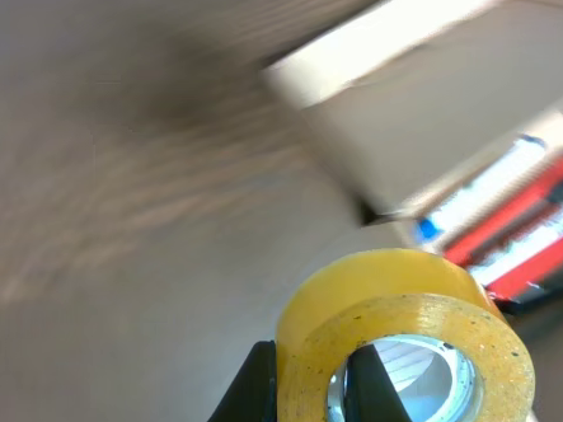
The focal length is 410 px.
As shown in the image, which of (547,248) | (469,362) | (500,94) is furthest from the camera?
(547,248)

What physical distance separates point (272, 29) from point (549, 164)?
23.3cm

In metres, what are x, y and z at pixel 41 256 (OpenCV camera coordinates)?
(-0.168, 0.032, 0.297)

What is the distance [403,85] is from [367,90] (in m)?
0.028

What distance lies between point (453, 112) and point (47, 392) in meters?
0.323

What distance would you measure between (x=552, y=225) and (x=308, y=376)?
0.902 feet

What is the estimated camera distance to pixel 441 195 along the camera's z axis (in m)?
0.298

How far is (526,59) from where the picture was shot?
244mm

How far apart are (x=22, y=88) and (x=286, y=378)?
0.318 meters

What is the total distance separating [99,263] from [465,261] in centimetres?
26.1

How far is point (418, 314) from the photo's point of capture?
8.0cm

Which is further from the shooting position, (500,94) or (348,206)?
(348,206)

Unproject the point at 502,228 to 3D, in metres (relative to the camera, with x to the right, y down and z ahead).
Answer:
(0.161, 0.012, 0.291)

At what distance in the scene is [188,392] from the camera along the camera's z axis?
289mm

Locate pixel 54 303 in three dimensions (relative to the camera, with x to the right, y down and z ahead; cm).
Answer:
(-15.8, 6.4, 29.4)

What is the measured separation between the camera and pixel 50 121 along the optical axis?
306 mm

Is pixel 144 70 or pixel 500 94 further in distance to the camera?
pixel 144 70

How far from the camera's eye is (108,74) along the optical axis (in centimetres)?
30.9

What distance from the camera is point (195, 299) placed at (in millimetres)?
295

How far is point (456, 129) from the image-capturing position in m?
0.226

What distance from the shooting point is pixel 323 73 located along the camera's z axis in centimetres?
31.1

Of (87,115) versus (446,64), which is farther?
(87,115)

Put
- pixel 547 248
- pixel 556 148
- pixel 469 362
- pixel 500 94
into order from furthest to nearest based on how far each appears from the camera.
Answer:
pixel 556 148 > pixel 547 248 > pixel 500 94 > pixel 469 362
